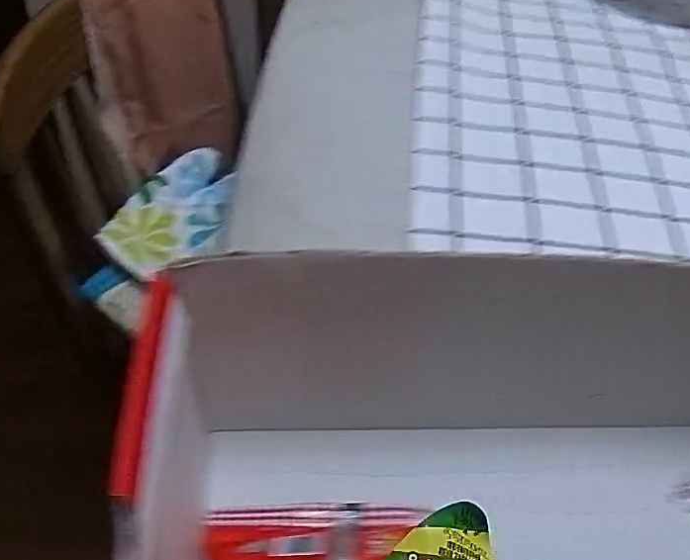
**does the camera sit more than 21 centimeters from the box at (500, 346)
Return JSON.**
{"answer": true}

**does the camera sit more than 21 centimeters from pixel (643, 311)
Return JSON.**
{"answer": true}

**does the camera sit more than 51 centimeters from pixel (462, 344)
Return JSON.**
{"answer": false}

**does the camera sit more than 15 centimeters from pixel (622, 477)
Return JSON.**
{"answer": true}

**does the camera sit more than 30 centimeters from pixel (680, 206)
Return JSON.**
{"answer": true}

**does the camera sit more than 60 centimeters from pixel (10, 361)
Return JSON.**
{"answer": true}

